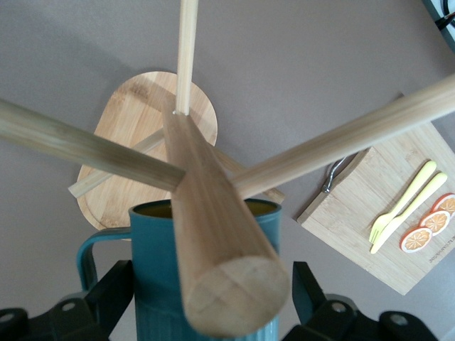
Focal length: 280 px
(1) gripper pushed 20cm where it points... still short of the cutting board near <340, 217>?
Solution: yes
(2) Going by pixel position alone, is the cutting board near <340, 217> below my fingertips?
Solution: No.
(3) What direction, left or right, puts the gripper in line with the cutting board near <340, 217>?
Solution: Relative to the gripper, the cutting board near <340, 217> is on the right.
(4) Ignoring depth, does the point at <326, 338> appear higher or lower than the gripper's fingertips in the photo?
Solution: The point at <326, 338> is lower in the photo.
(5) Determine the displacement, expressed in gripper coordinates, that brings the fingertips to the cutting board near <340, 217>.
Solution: The fingertips will meet the cutting board near <340, 217> after a gripper-frame move of 18.2cm to the right, 2.9cm down and 26.2cm forward.
